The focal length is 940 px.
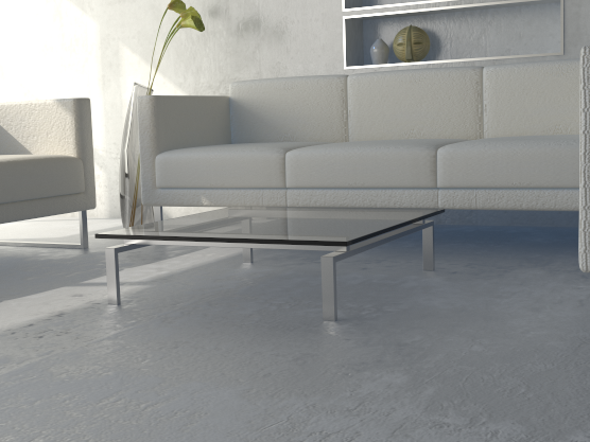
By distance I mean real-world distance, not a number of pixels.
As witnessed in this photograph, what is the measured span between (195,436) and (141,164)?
7.90 feet

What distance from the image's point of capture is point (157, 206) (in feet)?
12.2

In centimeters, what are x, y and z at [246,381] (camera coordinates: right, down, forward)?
(-9, 30, 173)

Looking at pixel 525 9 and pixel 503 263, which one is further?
pixel 525 9

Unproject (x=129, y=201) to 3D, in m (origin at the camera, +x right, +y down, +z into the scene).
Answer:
(-0.74, -0.09, 4.17)

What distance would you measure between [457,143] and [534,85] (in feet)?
1.99

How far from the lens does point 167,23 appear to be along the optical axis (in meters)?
4.57

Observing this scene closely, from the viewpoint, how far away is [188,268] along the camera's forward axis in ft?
10.1

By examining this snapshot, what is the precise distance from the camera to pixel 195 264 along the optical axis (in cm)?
317

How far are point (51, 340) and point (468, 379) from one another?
0.94 meters

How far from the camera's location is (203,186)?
360cm

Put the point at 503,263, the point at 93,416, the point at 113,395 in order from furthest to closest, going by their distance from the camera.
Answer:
the point at 503,263 > the point at 113,395 > the point at 93,416

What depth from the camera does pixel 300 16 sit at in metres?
4.26

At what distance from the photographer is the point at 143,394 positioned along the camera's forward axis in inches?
65.2

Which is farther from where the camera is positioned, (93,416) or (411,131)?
(411,131)

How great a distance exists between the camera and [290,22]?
4289 millimetres

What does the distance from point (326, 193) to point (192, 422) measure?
196 centimetres

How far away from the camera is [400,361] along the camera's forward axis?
184 centimetres

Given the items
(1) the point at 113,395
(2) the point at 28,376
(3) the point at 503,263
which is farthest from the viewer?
(3) the point at 503,263

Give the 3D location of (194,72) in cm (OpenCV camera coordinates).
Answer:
(-49, -72, 453)

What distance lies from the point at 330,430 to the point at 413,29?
2968 mm

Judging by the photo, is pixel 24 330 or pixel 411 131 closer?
pixel 24 330

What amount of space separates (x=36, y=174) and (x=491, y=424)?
2.32 m
